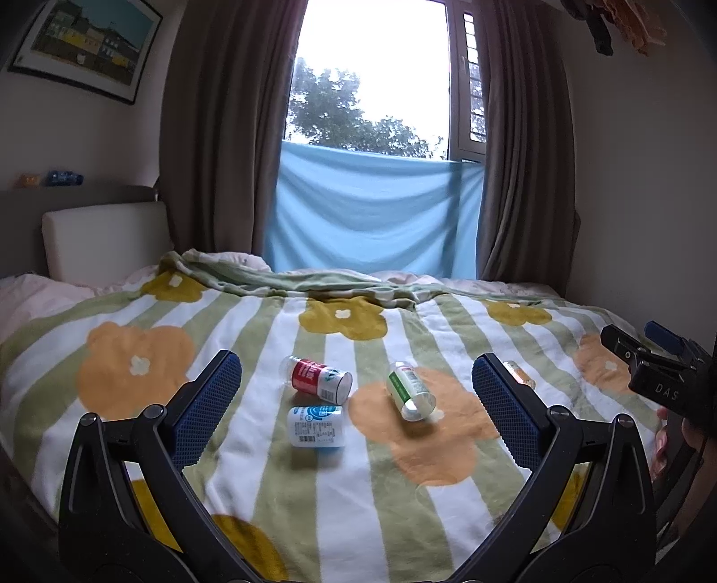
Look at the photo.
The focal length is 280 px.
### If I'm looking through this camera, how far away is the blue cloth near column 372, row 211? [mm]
Approx. 1280 mm.

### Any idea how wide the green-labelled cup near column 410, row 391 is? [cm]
Approx. 5.5 cm.

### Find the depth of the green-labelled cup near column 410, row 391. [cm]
Approx. 39.3 cm.

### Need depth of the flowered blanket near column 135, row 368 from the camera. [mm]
Approx. 365 mm.

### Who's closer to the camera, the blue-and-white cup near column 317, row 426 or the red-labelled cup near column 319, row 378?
The blue-and-white cup.

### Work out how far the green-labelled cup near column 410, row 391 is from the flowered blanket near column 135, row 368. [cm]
Approx. 48.9 cm.

